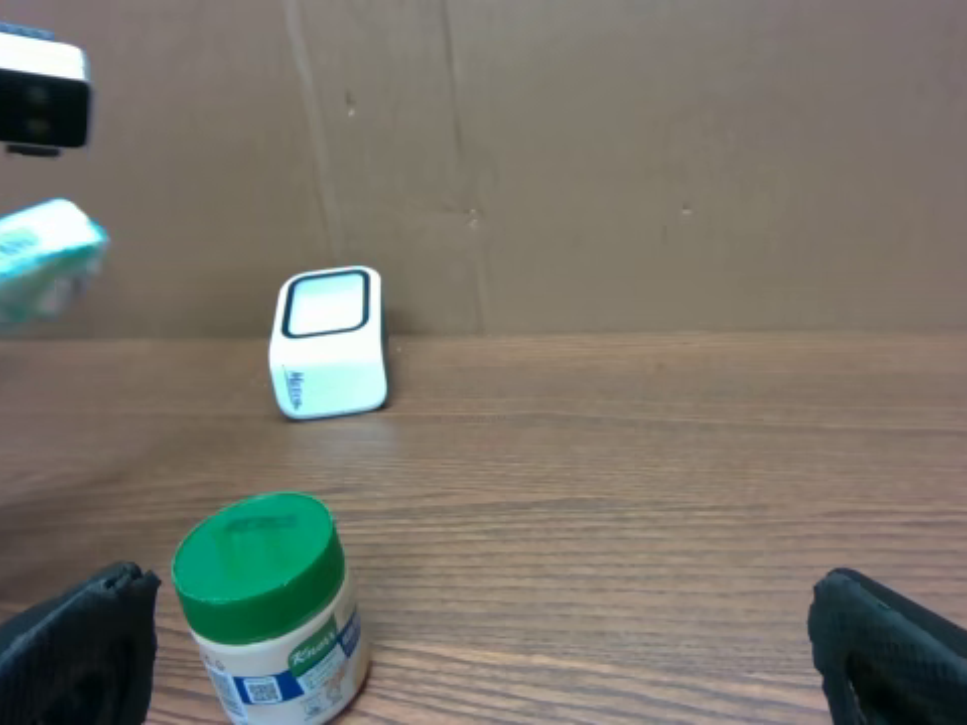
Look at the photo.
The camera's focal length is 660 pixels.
Tell me which is closer to the gripper: the black barcode at column 220, row 681 or the bottle at column 260, row 572. Answer in a sentence. Between the black barcode at column 220, row 681 and the bottle at column 260, row 572, my fingertips are closest to the bottle.
